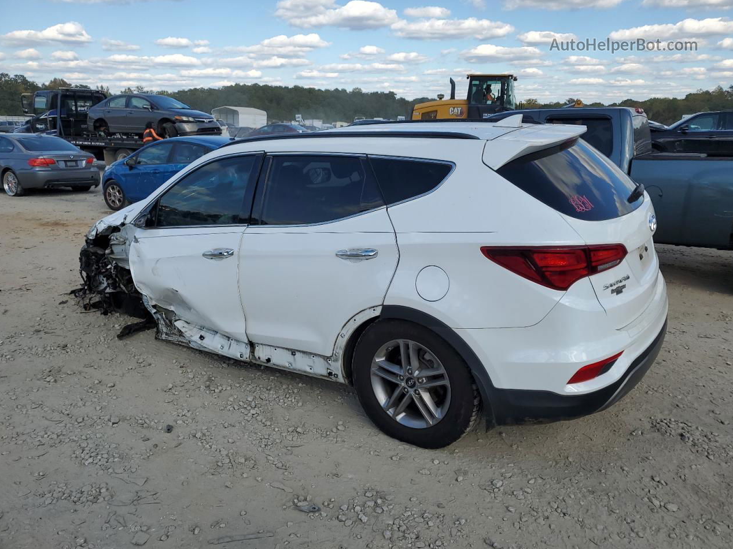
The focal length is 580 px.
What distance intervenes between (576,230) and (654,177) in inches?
156

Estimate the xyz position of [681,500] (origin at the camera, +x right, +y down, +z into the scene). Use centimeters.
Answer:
(155, 111, 287)

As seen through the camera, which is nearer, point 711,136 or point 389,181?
point 389,181

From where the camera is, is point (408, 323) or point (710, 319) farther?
point (710, 319)

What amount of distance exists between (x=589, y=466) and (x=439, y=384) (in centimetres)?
94

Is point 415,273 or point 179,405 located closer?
point 415,273

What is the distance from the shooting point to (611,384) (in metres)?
2.88

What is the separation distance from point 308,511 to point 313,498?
4.5 inches

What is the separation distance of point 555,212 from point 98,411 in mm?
3136

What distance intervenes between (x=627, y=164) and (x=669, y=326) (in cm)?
203

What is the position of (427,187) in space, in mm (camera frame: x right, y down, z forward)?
(328, -470, 3155)

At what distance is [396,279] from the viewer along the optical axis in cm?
312

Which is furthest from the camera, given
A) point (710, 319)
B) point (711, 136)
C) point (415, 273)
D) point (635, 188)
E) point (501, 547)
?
point (711, 136)

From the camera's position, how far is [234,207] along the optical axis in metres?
3.96

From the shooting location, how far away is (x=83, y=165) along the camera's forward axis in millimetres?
14493

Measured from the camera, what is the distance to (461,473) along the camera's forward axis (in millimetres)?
3156

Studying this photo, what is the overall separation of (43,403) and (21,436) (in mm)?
417

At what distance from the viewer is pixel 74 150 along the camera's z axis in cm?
1475

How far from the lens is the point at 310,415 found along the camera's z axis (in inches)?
151

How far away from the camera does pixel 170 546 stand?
2.67 meters

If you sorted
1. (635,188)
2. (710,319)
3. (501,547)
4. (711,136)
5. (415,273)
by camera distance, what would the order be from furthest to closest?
(711,136) > (710,319) > (635,188) > (415,273) > (501,547)

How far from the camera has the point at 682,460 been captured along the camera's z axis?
3.20 m

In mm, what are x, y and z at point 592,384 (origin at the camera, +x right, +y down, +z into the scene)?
(1104, 535, 2850)
